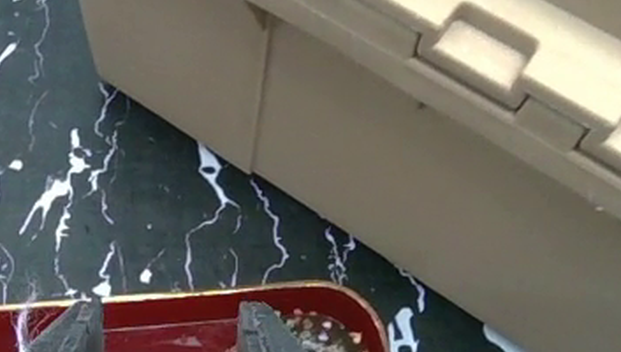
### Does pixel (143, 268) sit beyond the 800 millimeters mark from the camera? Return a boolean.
False

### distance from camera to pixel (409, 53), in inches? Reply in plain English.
The depth of pixel (409, 53) is 8.6 inches.

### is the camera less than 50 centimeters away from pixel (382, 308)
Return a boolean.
True

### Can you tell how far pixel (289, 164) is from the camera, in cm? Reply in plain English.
The camera is separated from pixel (289, 164) by 34.8 centimeters.

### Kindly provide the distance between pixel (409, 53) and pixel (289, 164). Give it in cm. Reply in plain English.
Straight-line distance, pixel (409, 53) to pixel (289, 164): 13.7 centimeters.

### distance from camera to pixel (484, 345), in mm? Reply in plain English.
Looking through the camera, pixel (484, 345) is about 360 millimeters away.

